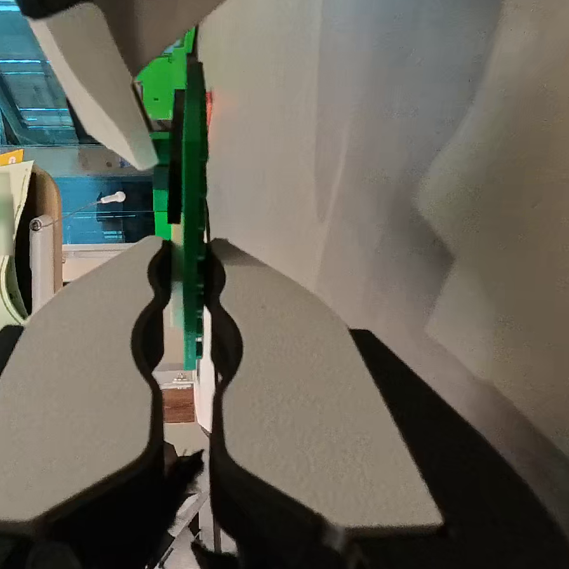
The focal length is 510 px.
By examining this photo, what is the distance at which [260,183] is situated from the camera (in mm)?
280

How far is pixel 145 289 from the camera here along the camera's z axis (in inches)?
3.99

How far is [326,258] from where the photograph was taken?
19.2 cm

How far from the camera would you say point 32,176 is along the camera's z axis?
1.591ft

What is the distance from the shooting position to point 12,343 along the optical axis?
0.082 m

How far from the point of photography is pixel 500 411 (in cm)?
10.9

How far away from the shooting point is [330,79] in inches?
7.21

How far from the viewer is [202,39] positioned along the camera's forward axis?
475 mm
